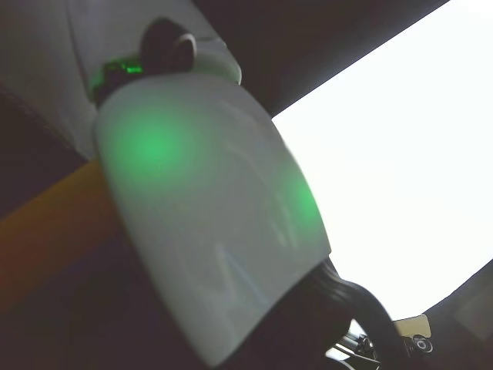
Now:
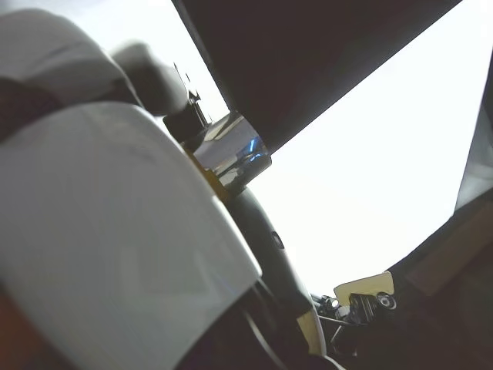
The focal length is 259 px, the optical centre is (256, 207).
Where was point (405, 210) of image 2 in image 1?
[443, 251]
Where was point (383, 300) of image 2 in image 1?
[419, 343]
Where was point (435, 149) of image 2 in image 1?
[470, 191]
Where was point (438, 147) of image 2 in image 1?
[474, 190]
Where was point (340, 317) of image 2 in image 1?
[377, 357]
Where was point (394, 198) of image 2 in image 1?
[429, 239]
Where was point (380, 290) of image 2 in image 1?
[416, 332]
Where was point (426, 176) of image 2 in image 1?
[463, 218]
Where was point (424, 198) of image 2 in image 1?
[463, 238]
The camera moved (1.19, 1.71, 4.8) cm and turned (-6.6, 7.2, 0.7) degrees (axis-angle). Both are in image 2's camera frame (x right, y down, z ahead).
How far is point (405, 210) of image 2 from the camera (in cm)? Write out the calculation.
Match in image 1: (443, 251)
Lens distortion: too large to triangulate
Depth by eye ≈ 51.1 cm
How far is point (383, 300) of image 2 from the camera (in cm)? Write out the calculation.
Match in image 1: (419, 343)
Lens distortion: too large to triangulate
Depth by eye ≈ 26.2 cm
